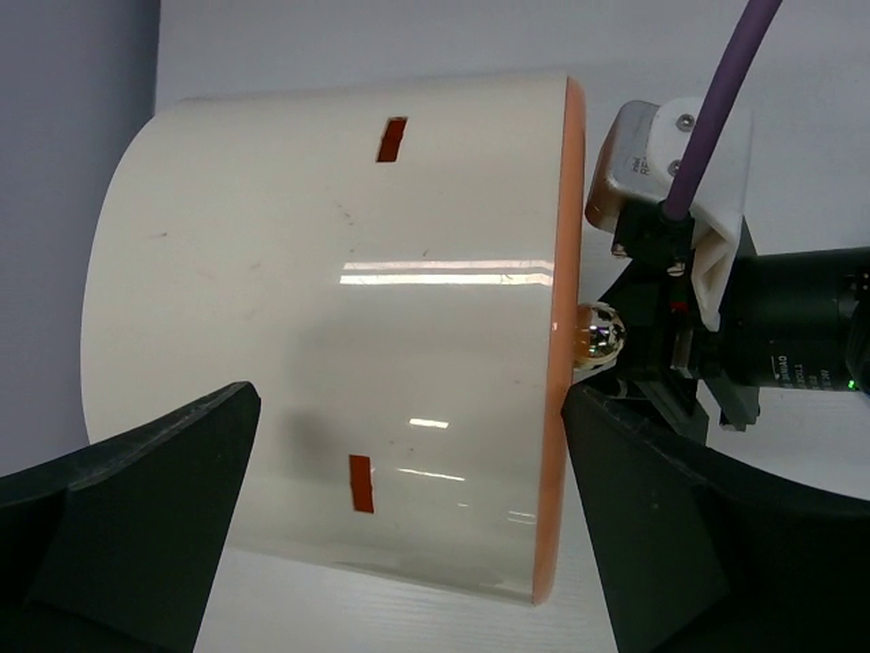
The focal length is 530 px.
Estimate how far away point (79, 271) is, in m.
0.44
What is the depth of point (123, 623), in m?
0.09
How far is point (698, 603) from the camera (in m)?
0.08
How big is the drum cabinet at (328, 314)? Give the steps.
Physical span ≈ 17.0 cm
Edge pixels: (313, 563), (343, 93)
Apparent span = √((343 - 313)² + (563 - 93)²) = 471 px
